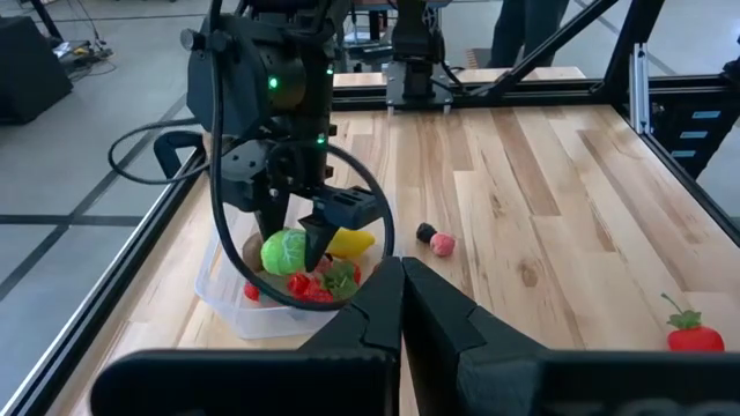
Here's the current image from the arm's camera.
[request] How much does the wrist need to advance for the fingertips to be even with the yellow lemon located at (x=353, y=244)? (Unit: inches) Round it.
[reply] Still 12 inches.
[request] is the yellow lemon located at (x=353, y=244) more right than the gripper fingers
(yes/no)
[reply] no
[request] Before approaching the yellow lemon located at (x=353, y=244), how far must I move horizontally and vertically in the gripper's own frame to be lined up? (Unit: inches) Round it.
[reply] Go 1 inch to the left and 5 inches down.
